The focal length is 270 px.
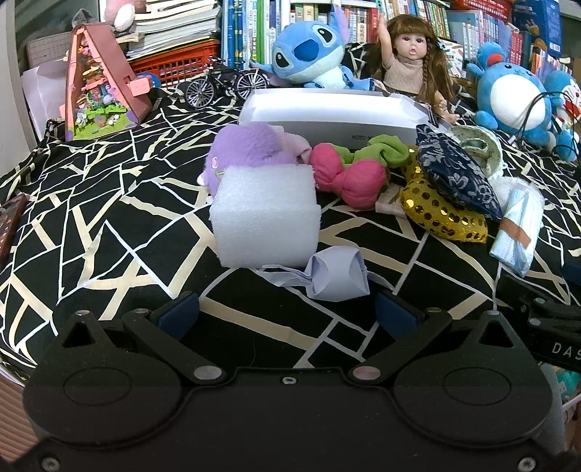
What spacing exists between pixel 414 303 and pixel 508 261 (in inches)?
4.03

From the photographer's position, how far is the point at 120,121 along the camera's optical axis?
1.404ft

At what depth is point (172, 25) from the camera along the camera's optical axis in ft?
1.364

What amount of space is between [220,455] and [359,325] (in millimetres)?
123

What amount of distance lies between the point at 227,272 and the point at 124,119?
0.454m

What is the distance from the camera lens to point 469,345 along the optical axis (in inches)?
2.37

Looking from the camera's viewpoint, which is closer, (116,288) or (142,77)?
(116,288)

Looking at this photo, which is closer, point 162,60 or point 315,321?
point 315,321

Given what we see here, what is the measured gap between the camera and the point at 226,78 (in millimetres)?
505

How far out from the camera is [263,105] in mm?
468

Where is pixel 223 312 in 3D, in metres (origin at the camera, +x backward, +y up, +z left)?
(-0.151, -0.049, 0.038)

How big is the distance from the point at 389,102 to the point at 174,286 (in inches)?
19.81

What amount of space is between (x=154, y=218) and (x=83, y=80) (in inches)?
17.23

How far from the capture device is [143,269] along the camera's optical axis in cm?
17.3

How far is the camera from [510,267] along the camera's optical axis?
16.7cm

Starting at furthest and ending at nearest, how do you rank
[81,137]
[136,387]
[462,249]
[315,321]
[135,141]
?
[81,137] > [135,141] > [462,249] > [315,321] > [136,387]

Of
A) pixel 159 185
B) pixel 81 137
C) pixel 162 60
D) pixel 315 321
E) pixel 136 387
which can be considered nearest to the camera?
pixel 136 387

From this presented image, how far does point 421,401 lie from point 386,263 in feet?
0.465

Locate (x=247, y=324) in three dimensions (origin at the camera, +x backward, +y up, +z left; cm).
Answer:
(-14.5, -5.4, 2.3)

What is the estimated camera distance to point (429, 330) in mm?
74

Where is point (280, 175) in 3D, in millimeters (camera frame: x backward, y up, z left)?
(-170, 35, 5)

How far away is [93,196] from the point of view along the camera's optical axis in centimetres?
24.8

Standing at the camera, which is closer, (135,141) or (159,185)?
(159,185)
